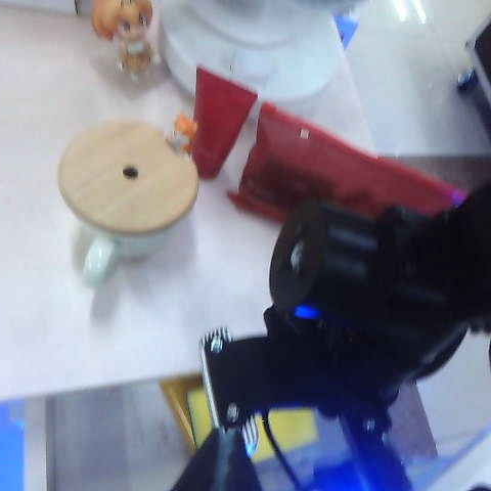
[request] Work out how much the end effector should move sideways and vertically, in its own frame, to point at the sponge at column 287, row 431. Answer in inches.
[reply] 0.9 inches to the right; 10.3 inches down.
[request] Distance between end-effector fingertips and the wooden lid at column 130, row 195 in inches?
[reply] ~11.3 inches.
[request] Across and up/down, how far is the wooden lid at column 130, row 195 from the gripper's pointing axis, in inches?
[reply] 4.0 inches to the left; 2.3 inches down.
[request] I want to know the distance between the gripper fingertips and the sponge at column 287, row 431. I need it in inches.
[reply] ~13.4 inches.
